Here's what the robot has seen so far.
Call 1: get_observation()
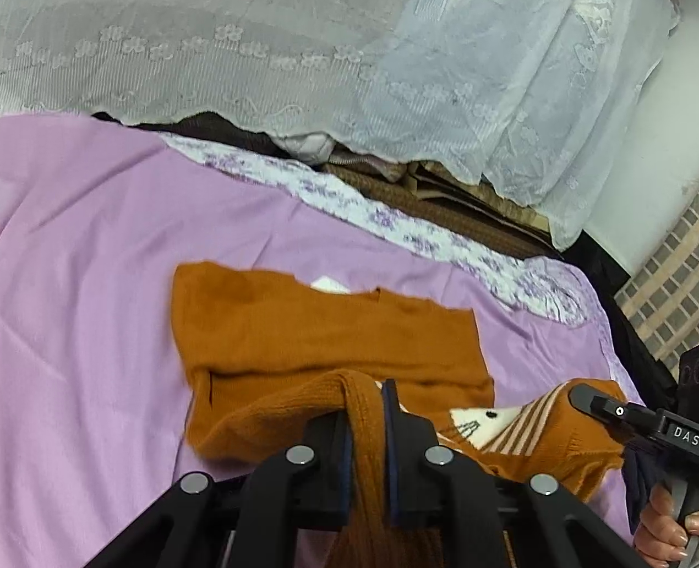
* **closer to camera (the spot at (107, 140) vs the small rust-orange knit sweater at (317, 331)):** small rust-orange knit sweater at (317, 331)
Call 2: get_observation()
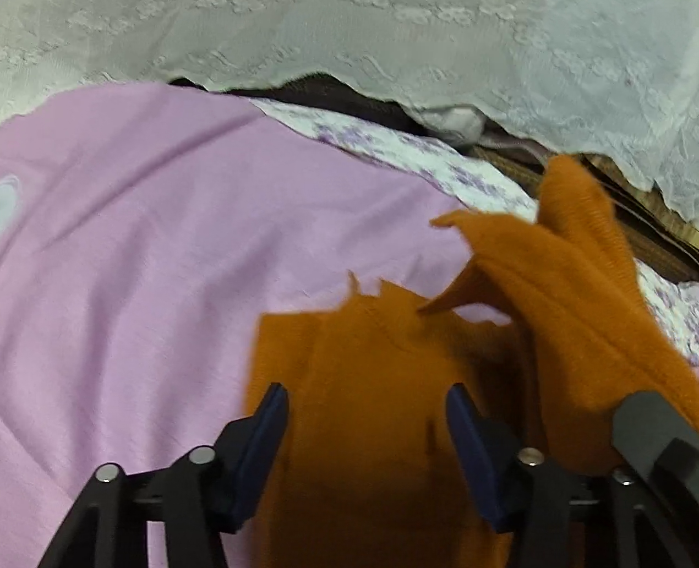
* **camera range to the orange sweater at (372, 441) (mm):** 147
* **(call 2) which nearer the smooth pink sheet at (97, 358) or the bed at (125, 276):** smooth pink sheet
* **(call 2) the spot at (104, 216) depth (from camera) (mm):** 199
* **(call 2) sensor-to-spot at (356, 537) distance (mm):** 116
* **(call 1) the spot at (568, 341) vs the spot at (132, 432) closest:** spot at (132, 432)
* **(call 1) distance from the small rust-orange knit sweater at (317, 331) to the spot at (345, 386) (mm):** 193
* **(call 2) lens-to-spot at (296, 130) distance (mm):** 347
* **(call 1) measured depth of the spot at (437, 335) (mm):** 364
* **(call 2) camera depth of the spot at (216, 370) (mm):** 161
